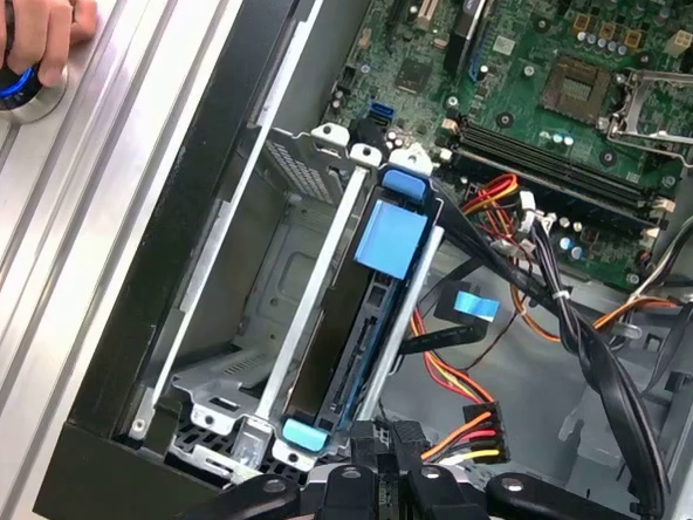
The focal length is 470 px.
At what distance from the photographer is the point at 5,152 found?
370 mm

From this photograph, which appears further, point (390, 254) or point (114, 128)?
point (114, 128)

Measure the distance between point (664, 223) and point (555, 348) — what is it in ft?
0.353

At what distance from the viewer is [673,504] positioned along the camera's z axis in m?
0.166

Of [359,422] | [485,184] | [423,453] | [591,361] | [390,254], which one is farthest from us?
[485,184]

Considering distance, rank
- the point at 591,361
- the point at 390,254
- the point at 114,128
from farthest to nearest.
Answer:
the point at 114,128 → the point at 591,361 → the point at 390,254

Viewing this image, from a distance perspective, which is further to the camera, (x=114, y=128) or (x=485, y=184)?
(x=114, y=128)

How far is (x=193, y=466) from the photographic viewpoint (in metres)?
0.170

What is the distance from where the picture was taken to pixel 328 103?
0.328m

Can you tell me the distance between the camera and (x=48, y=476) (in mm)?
168

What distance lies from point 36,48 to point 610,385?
0.412m

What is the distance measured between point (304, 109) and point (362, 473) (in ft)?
0.690

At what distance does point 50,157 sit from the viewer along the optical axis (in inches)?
14.43

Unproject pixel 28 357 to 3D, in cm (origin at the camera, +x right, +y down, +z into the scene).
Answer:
(-24.3, 7.5, 35.5)

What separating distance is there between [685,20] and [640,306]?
0.206 metres

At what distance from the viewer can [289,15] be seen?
17.8 cm

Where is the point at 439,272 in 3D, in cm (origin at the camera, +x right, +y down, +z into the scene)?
(6.7, 0.9, 33.3)

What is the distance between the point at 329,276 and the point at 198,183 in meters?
0.062

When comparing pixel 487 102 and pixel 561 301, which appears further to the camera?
pixel 487 102

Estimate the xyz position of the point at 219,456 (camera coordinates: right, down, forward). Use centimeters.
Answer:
(-4.7, 7.2, 17.0)

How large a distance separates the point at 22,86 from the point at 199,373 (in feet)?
0.926

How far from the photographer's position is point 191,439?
17.8cm

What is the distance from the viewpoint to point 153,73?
365mm
